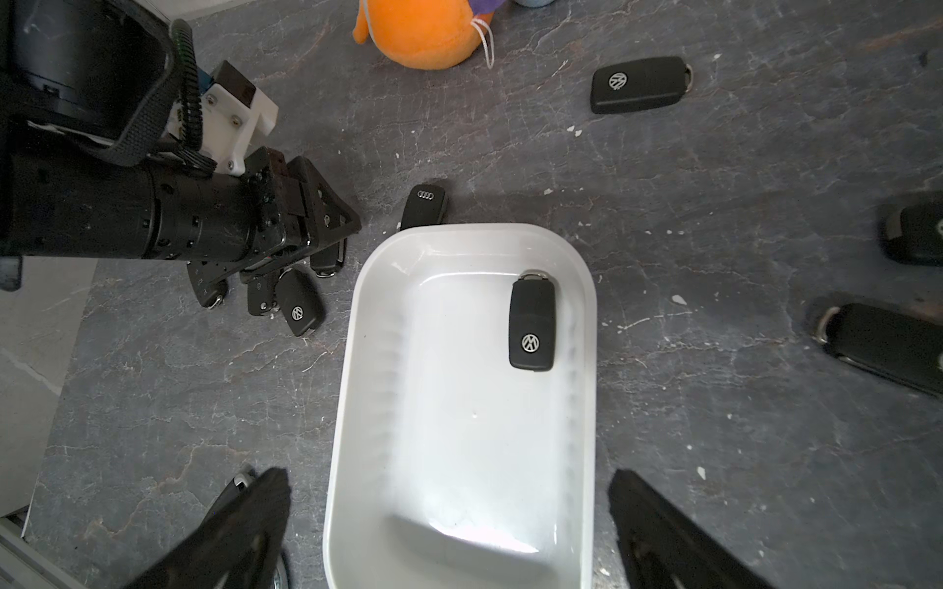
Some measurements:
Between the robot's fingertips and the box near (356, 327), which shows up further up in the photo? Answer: the box near (356, 327)
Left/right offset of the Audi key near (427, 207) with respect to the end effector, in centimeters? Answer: left by 2.5 centimeters
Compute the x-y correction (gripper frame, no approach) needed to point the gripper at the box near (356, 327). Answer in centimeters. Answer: left by 7.2 centimeters; down by 3.8 centimeters
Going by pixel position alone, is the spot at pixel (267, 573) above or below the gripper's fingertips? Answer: below
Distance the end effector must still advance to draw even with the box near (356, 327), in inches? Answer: 5.5 inches
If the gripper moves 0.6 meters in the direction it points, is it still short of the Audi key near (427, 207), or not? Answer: no
